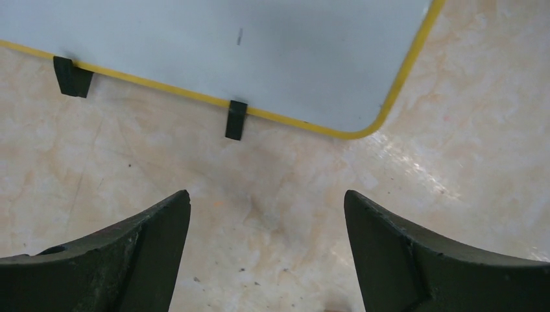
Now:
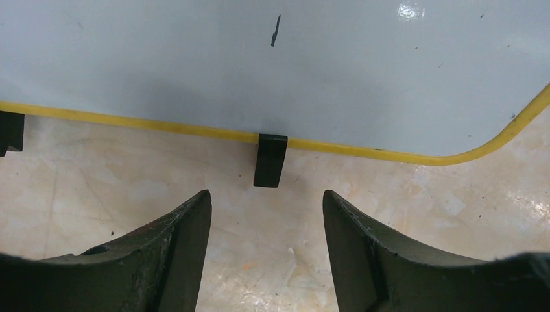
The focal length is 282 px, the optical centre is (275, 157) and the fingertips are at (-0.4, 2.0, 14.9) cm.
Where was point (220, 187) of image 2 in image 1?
[206, 143]
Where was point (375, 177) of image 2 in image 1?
[315, 151]
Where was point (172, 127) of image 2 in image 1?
[180, 91]
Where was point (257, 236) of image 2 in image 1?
[226, 182]
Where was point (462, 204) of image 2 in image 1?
[376, 181]
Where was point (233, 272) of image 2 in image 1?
[206, 207]
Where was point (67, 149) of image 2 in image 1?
[113, 102]
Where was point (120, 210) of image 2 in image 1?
[138, 150]
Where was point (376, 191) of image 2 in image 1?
[315, 162]
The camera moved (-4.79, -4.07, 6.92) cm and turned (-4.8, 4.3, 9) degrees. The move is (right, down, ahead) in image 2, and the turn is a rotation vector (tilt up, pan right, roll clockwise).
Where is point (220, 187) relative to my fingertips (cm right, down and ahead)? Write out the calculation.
Match in image 1: (206, 143)
Lens distortion: small
With the camera's turn undone = (206, 143) rotated by (4.8, -4.3, -9) degrees = (179, 132)
Parallax in y = 132 - 187 = -55 px
Pixels from centre = 132 - 157 = -25 px
Depth = (focal length × move down - pixels from centre × move ahead) / parallax = (282 × (-4.07) - (-25) × 6.92) / (-55) = (-1147.74 - (-173)) / (-55) = -974.74 / (-55) = 17.7 cm
Right of the camera = (x - centre x) × depth / focal length = (220 - 275) × 17.7 / 282 = -3.5 cm
Down from the camera = (y - centre y) × depth / focal length = (187 - 157) × 17.7 / 282 = 1.9 cm
Offset = (right, down, depth) - fingertips = (-3.5, 1.9, 17.7) - (-0.4, 2.0, 14.9) = (-3.1, -0.1, 2.8) cm
Between the fingers? no
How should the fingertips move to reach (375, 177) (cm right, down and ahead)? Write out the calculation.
Match in image 1: (315, 151)
Lens distortion: small
With the camera's turn undone = (315, 151) rotated by (4.8, -4.3, -9) degrees = (291, 123)
Parallax in x = 291 - 375 = -84 px
Pixels from centre = 291 - 275 = 16 px
Depth = (focal length × move right - pixels from centre × move ahead) / parallax = (282 × (-4.79) - 16 × 6.92) / (-84) = (-1350.78 - 110.72) / (-84) = -1461.5 / (-84) = 17.4 cm
Right of the camera = (x - centre x) × depth / focal length = (375 - 275) × 17.4 / 282 = 6.2 cm
Down from the camera = (y - centre y) × depth / focal length = (177 - 157) × 17.4 / 282 = 1.2 cm
Offset = (right, down, depth) - fingertips = (6.2, 1.2, 17.4) - (-0.4, 2.0, 14.9) = (6.6, -0.8, 2.5) cm
Between the fingers? no
